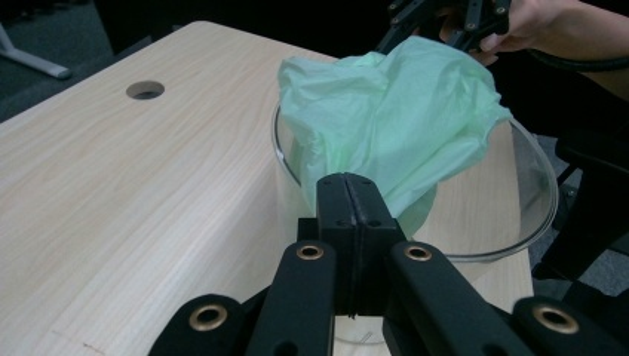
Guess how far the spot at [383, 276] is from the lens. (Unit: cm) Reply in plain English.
I'd say 8.2 centimetres.
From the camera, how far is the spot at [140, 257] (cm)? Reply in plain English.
I'd estimate 28.2 centimetres.
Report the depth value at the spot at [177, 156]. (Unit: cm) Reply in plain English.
It's 37.1 centimetres away.
